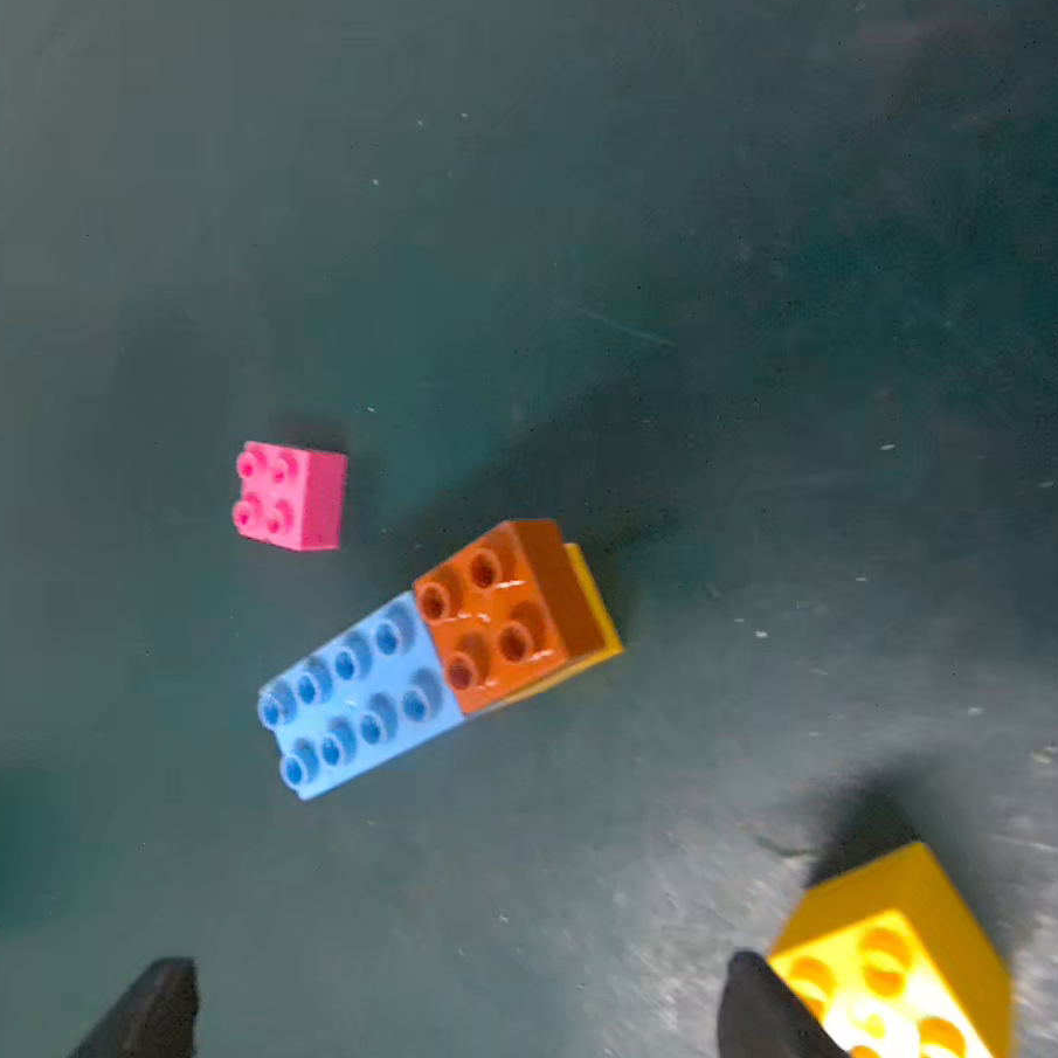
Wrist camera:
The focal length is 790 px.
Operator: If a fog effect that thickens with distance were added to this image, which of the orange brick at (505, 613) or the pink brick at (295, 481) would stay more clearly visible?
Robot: The orange brick.
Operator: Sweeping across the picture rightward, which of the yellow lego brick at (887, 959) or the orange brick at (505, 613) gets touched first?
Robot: The orange brick.
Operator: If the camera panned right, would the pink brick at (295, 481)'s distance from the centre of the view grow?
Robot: Yes.
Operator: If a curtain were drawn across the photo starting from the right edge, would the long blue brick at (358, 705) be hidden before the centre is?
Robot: No.
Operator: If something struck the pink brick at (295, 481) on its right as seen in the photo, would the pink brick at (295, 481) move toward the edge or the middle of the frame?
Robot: The edge.
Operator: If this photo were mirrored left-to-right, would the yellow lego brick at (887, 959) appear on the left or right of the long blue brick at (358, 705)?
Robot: Left.
